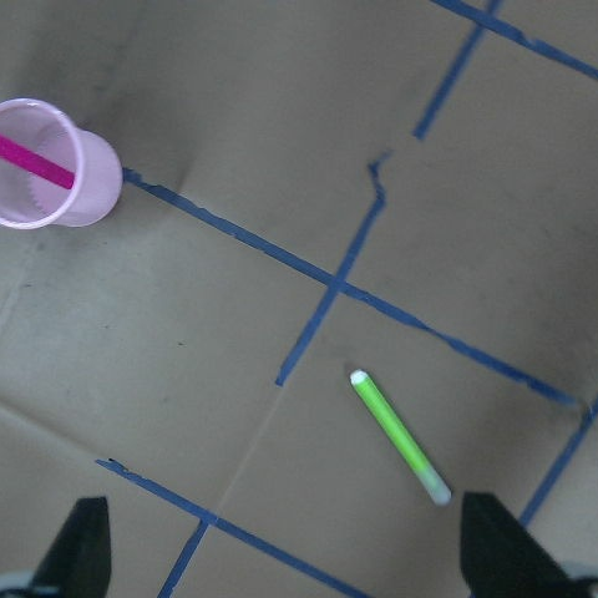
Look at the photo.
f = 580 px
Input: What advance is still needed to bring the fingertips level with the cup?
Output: Roughly 0.30 metres ahead of the tips.
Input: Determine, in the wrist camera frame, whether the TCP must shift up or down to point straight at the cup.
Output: Up, in its own frame.
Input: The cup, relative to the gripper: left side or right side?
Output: Should be left.
